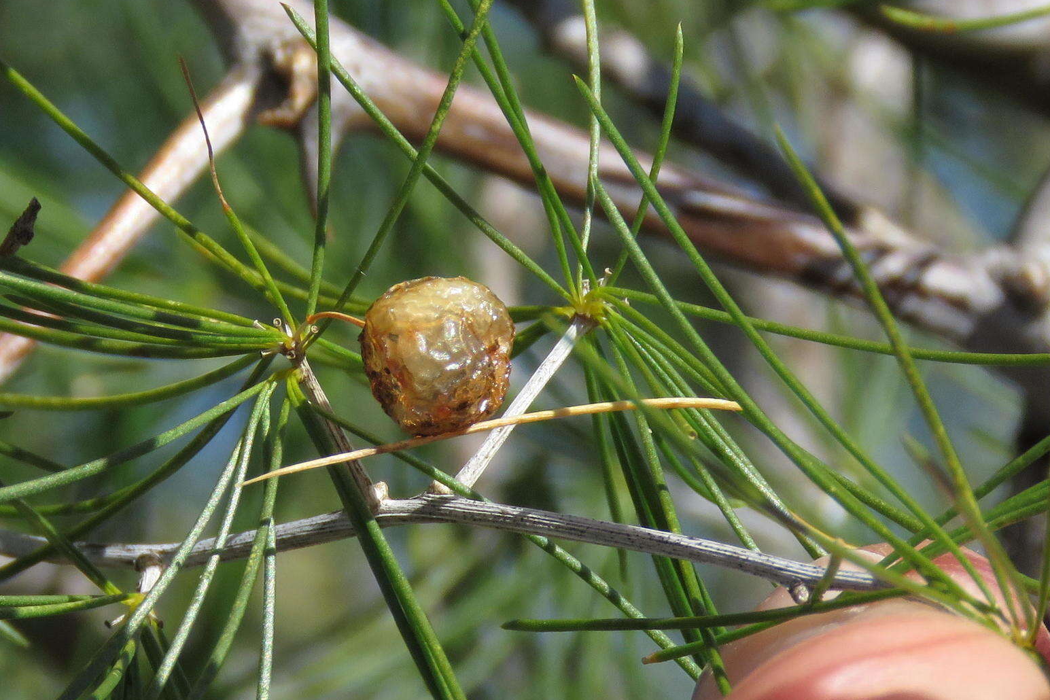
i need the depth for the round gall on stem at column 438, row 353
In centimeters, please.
8.7 centimeters
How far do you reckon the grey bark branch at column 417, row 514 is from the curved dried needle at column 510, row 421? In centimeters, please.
0.7 centimeters
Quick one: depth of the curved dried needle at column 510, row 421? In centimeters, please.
8.9 centimeters
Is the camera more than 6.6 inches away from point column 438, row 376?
no
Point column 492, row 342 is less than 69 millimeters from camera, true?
no
